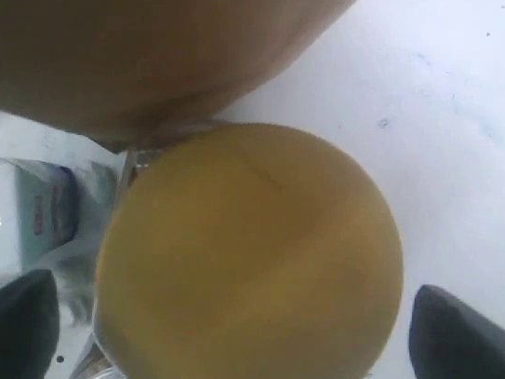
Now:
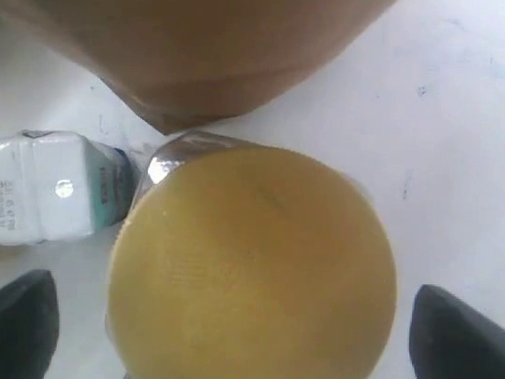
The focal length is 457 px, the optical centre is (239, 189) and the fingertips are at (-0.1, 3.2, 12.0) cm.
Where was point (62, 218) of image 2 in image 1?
out of view
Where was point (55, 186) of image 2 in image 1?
out of view
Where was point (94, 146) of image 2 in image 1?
[30, 173]
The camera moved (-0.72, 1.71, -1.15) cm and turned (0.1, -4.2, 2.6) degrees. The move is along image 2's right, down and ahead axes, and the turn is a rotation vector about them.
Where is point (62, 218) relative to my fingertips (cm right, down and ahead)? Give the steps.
Match in image 1: out of view, so can't triangulate
Depth by eye: about 19.4 cm
Right of the camera = (x - centre x) * depth / focal length = (62 - 239) * 19.4 / 457 = -7.5 cm
Down from the camera = (y - centre y) * depth / focal length = (218 - 189) * 19.4 / 457 = 1.2 cm
From the fingertips = (right, down, depth) - fingertips = (-7.5, 1.2, 19.4) - (-0.1, 3.2, 12.0) = (-7.4, -2.0, 7.4) cm
Between the fingers? no
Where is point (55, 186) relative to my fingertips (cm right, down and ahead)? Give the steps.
Match in image 1: out of view, so can't triangulate
Depth by eye: about 19.4 cm
Right of the camera = (x - centre x) * depth / focal length = (55 - 239) * 19.4 / 457 = -7.8 cm
Down from the camera = (y - centre y) * depth / focal length = (186 - 189) * 19.4 / 457 = -0.1 cm
From the fingertips = (right, down, depth) - fingertips = (-7.8, -0.1, 19.4) - (-0.1, 3.2, 12.0) = (-7.7, -3.3, 7.4) cm
Between the fingers? no
